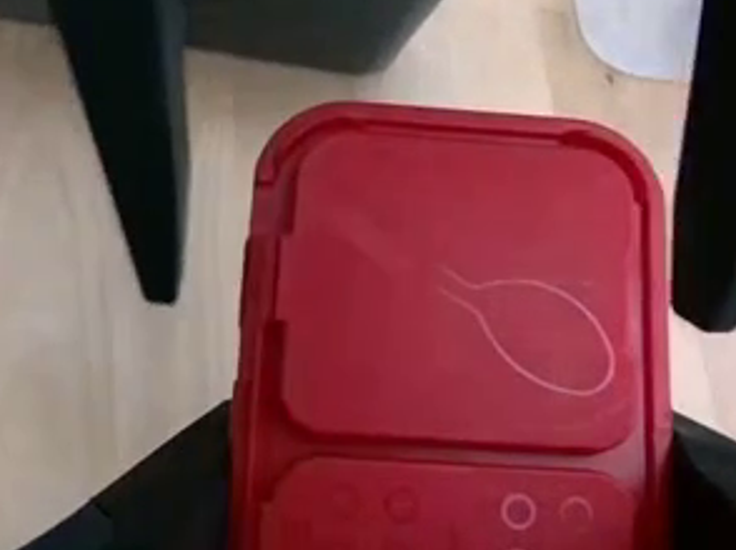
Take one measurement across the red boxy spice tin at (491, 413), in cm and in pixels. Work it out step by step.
Actual size ≈ 4.7 cm
Endpoints: (235, 402), (670, 422)
Size in pixels = √((670 − 235)² + (422 − 402)²) = 435 px
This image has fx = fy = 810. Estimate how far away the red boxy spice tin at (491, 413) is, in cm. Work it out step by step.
Depth = focal length × actual size / size in pixels = 810 × 4.7 / 435 = 8.8 cm
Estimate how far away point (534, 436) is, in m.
0.084
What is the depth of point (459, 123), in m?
0.092
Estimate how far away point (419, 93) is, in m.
0.337
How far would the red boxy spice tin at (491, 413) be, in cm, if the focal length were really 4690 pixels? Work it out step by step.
Depth = focal length × actual size / size in pixels = 4690 × 4.7 / 435 = 50.7 cm
